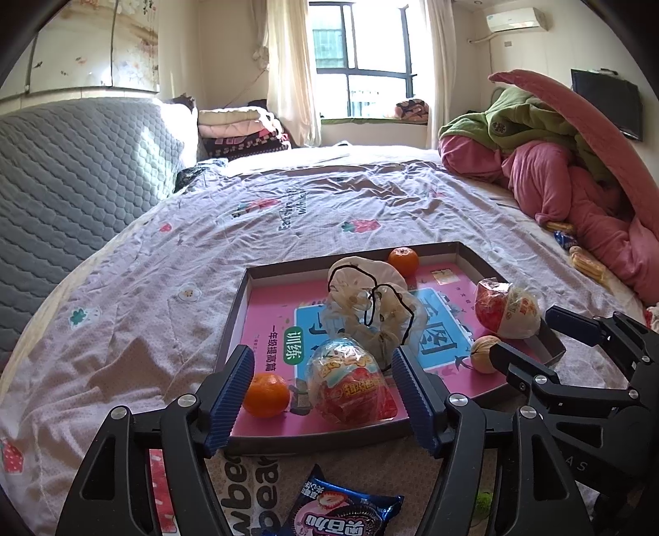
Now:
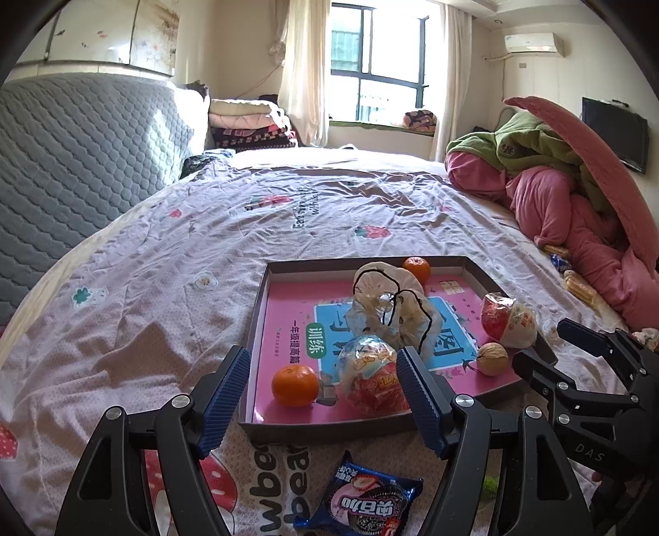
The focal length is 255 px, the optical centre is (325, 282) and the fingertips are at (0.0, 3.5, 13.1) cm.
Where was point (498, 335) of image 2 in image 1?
[495, 326]
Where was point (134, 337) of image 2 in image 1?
[121, 353]
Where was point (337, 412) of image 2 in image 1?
[309, 422]
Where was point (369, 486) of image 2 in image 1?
[337, 504]
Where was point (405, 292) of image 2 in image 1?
[382, 286]
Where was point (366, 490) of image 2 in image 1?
[334, 508]
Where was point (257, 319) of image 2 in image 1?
[233, 327]
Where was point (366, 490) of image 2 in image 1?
[333, 509]
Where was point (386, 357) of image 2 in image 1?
[353, 362]
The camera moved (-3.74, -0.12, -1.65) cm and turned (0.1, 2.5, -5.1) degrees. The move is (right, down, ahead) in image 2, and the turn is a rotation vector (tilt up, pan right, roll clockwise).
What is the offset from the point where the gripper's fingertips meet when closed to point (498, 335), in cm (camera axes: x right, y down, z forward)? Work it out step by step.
Same point in image 1: (495, 326)
Lens distortion: too large to triangulate
Depth ≈ 21.6 cm
Right of the camera ≈ 18.0 cm
Down from the camera ≈ 5.5 cm
From the fingertips = (right, down, depth) - fingertips = (18.0, 5.5, 21.6) - (0.0, 3.5, 13.1) = (18.0, 2.0, 8.5) cm
Is that point where the fingertips would close? no
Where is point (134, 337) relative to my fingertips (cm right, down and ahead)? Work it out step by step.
Same point in image 1: (121, 353)
Lens distortion: too large to triangulate
Depth ≈ 22.0 cm
Right of the camera ≈ -21.3 cm
Down from the camera ≈ 6.1 cm
From the fingertips = (right, down, depth) - fingertips = (-21.3, 6.1, 22.0) - (0.0, 3.5, 13.1) = (-21.3, 2.6, 8.9) cm
Is that point where the fingertips would close? no
